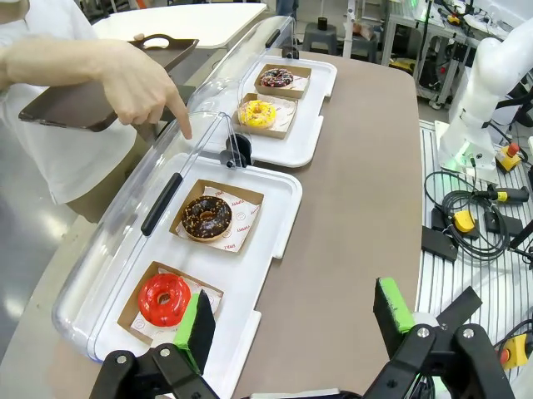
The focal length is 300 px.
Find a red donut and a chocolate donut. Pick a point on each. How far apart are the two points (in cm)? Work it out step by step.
Red donut: at (165, 294), depth ≈ 45.8 cm
Chocolate donut: at (206, 218), depth ≈ 53.7 cm
Difference in the image plane ≈ 13.5 cm
Depth difference = 53.7 − 45.8 = 7.9 cm
Distance = √(difference in the image plane² + depth difference²) = √(13.5² + 7.9²) = 15.6 cm
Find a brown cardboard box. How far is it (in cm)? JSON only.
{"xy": [298, 71], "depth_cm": 83.7}
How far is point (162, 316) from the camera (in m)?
0.43
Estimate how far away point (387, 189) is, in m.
0.60
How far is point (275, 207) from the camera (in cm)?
58.0
